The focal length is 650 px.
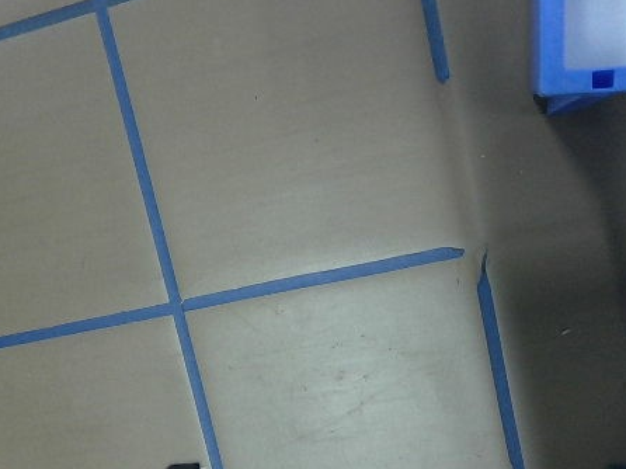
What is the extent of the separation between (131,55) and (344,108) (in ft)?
0.571

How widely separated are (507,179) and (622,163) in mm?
79

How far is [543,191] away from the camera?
465mm

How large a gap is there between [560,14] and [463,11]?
125 mm

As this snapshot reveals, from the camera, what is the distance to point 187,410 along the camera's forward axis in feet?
1.780

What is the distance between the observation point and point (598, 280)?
46.3cm

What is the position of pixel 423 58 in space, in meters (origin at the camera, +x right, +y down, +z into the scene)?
(0.080, -0.127, 0.474)

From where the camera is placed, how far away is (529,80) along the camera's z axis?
0.460 meters

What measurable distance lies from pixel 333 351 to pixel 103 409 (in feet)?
0.689

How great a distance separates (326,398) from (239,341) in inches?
3.30

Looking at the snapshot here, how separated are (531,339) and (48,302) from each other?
397mm

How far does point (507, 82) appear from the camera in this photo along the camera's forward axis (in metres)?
0.464

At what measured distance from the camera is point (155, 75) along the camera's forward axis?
1.700ft

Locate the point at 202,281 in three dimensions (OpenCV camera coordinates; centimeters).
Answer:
(-8.9, 3.8, 52.8)

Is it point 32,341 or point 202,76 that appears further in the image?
point 32,341

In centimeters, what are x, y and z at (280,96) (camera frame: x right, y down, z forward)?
(-2.5, -10.4, 49.9)

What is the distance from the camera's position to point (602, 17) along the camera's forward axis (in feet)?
1.452

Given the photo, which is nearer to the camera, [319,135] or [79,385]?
[319,135]

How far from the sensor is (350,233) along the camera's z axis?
19.63 inches

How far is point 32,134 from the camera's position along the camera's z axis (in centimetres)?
54.5
